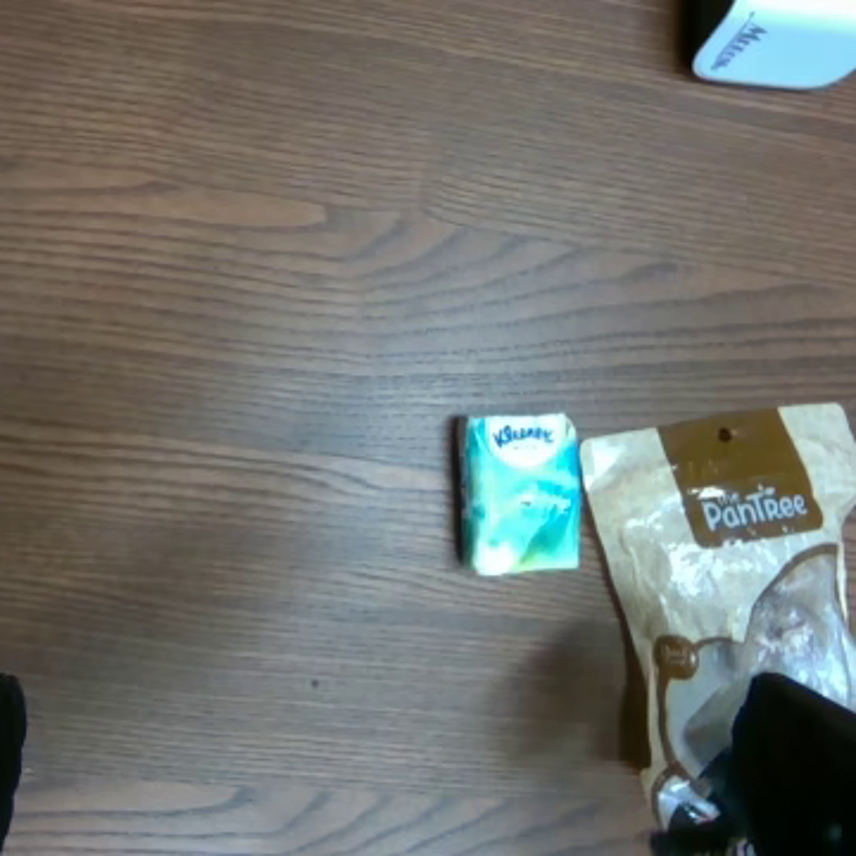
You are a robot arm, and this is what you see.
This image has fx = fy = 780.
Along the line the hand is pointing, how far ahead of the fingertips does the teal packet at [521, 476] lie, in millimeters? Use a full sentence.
To be level with the teal packet at [521, 476], the gripper must still advance 240 mm.

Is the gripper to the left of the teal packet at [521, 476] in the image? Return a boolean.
true

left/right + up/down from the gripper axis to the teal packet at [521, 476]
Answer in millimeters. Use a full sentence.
To line the gripper up with the teal packet at [521, 476] in its own frame, it should move 69 mm right and 104 mm down.

